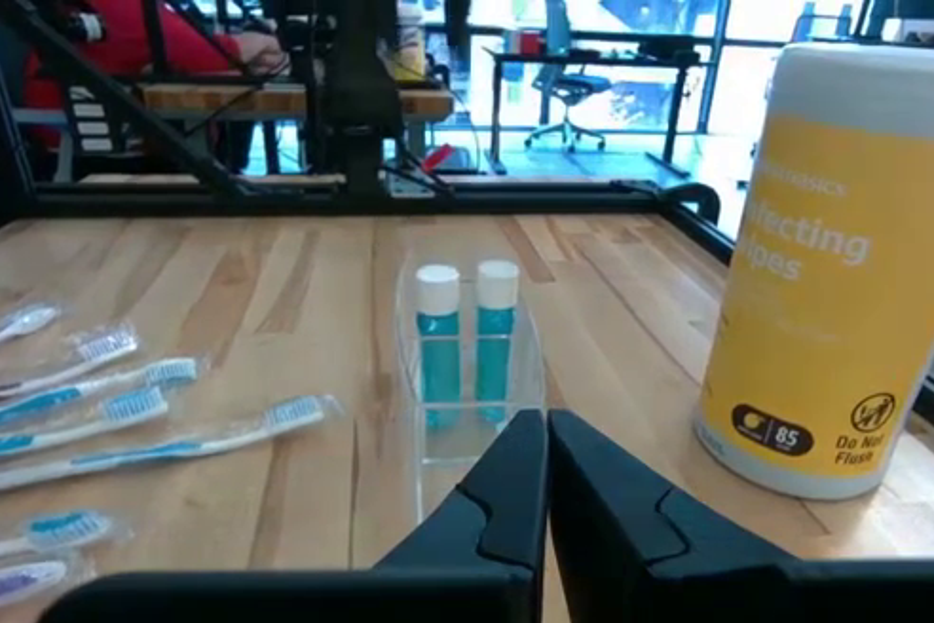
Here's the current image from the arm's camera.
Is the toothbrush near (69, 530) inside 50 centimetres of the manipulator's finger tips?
yes
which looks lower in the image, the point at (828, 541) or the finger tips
the point at (828, 541)
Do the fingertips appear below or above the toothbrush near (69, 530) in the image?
above
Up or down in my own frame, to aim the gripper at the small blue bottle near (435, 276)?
down
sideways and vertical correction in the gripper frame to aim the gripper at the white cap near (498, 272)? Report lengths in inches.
left: 0.4 inches and down: 1.1 inches
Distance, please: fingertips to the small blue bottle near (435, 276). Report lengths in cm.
22.0 centimetres
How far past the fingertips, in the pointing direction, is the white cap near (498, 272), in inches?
8.6 inches
